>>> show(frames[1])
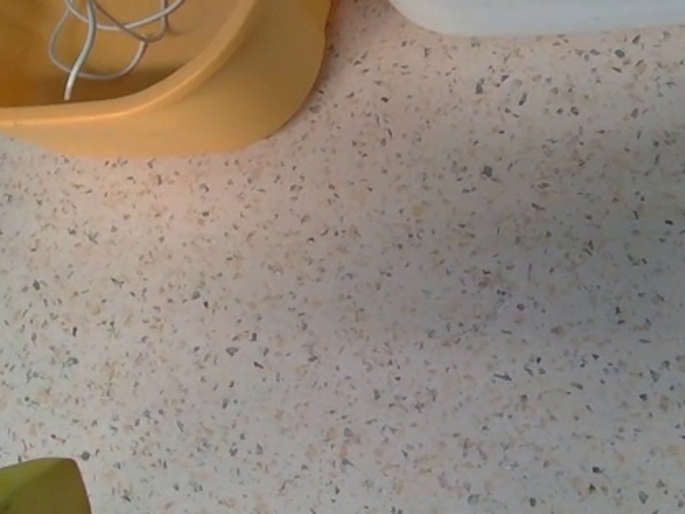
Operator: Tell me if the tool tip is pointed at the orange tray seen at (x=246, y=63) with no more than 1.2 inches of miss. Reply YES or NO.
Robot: NO.
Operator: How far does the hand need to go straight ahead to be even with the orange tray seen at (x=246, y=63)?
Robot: Around 5 inches forward.
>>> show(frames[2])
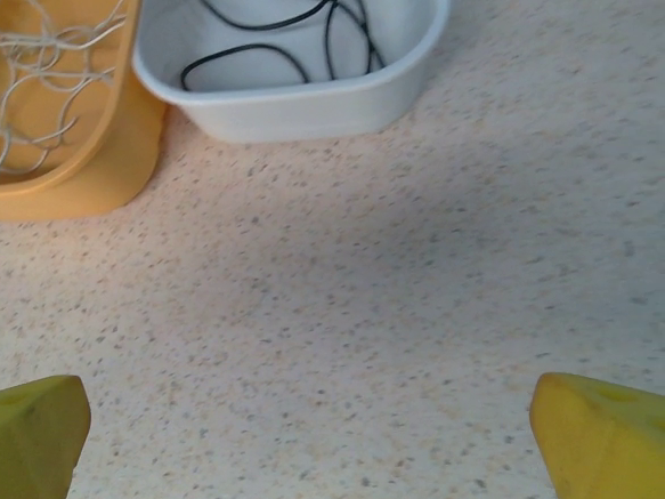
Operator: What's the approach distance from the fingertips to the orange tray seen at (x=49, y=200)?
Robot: Looks like 6 inches.
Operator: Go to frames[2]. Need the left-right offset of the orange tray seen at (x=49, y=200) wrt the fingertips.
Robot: About 5 inches to the left.
